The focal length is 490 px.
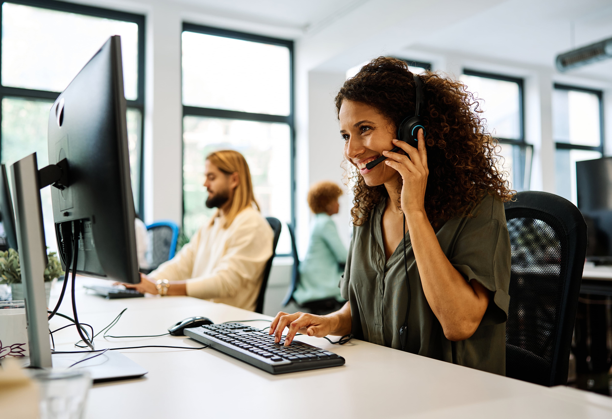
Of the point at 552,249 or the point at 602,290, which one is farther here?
the point at 602,290

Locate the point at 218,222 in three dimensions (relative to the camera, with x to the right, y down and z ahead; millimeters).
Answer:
(-456, 66, 2535)

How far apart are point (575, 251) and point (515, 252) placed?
7.4 inches

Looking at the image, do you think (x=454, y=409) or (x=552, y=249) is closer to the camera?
(x=454, y=409)

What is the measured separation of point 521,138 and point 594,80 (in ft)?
4.53

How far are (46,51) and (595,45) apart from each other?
186 inches

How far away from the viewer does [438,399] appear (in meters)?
0.66

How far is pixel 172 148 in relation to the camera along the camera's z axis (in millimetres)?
4156

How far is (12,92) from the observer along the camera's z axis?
381 cm

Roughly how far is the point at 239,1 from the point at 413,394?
4.07m

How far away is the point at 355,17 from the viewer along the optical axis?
400 centimetres

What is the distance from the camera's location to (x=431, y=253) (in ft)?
3.38

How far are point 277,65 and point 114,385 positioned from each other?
446cm

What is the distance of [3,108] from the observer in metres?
3.81

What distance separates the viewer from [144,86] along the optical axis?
14.0 ft

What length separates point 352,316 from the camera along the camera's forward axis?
125 cm

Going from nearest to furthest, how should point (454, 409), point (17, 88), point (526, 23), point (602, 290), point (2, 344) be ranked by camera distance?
point (454, 409) < point (2, 344) < point (602, 290) < point (17, 88) < point (526, 23)

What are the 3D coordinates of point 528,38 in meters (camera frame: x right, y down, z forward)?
(2.32, -1.78, 5.08)

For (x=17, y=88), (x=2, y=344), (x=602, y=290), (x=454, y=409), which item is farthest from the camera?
(x=17, y=88)

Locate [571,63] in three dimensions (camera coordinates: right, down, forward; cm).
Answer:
(253, -139, 465)

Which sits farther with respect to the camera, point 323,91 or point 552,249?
point 323,91

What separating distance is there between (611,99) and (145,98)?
6031mm

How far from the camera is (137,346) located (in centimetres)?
100
